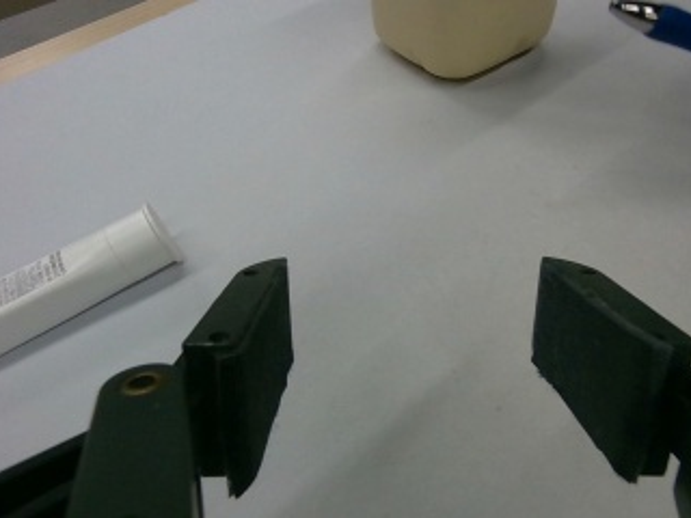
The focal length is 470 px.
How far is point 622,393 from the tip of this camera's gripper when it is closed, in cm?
5.2

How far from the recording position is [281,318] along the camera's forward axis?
0.095 metres

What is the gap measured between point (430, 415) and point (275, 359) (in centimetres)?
7.6

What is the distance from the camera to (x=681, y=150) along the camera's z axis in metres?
0.201

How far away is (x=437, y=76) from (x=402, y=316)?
0.156 m

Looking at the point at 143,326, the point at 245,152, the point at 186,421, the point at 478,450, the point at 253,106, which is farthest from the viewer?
the point at 253,106

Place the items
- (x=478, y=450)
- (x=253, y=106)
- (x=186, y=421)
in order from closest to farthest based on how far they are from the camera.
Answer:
(x=186, y=421), (x=478, y=450), (x=253, y=106)

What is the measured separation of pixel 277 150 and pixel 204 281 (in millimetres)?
82

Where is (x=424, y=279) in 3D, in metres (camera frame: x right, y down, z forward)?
(0.030, 0.008, 0.178)

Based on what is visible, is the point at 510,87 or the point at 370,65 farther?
the point at 370,65

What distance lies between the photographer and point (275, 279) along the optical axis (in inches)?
3.65

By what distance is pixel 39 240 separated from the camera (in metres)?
0.222

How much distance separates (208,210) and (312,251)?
0.057 m

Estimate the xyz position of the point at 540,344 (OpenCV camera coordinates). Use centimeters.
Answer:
(4.1, 1.8, 9.6)

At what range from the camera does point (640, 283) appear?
0.163 meters

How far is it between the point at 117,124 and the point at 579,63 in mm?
262

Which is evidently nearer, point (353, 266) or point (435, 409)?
point (435, 409)

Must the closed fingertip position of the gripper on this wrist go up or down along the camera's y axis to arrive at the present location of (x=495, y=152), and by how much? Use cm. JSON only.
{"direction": "up", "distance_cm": 5.8}

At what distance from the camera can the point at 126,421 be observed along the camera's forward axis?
61 mm

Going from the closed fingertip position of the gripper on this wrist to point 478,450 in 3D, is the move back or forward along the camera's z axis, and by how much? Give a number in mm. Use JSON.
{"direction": "forward", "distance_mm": 25}

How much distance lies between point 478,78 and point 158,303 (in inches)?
7.83

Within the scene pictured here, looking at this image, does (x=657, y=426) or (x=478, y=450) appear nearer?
(x=657, y=426)

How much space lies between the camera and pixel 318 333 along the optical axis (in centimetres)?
17.1

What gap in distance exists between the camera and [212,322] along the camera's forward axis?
7.8 centimetres

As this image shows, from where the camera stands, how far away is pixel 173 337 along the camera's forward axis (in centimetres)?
17.9

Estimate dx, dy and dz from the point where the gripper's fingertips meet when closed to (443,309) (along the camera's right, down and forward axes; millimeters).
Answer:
(19, 11, 56)

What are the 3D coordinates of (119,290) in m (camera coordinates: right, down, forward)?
(-0.088, 0.012, 0.190)
